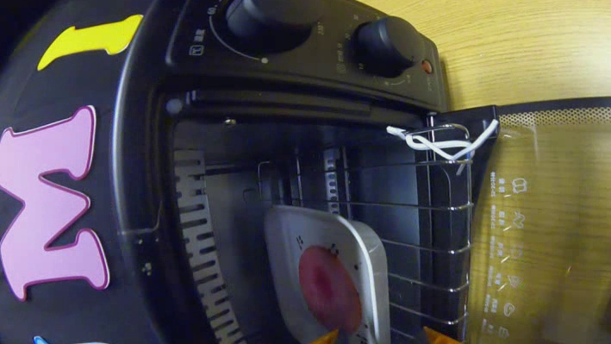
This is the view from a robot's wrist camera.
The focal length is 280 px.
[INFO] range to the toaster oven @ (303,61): 10.7cm.
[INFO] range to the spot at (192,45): 8.6cm.
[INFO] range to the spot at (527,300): 12.8cm.
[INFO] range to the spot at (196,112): 9.3cm.
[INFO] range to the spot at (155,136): 8.5cm.
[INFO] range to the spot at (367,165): 20.7cm.
